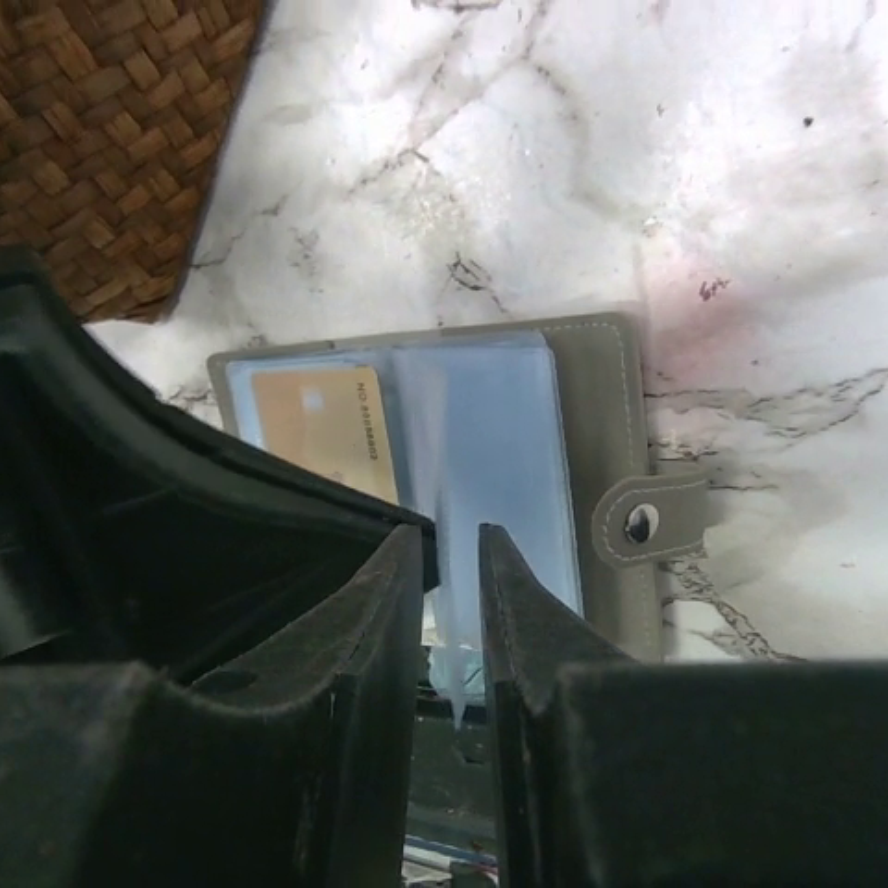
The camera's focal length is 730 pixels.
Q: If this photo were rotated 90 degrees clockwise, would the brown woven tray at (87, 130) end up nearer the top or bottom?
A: top
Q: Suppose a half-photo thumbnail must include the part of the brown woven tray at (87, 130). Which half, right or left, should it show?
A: left
